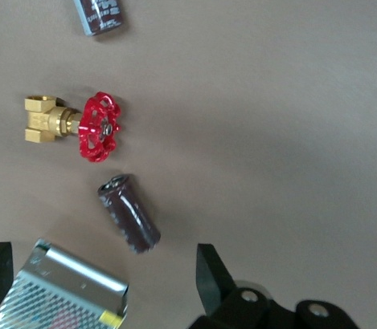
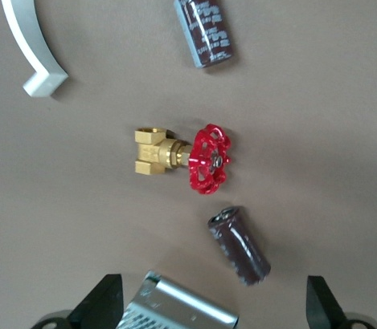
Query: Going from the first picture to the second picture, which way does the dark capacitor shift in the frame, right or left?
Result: Right.
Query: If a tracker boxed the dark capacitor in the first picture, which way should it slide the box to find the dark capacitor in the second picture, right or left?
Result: Right.
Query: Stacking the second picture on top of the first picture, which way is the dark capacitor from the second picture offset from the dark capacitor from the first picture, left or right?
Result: Right.
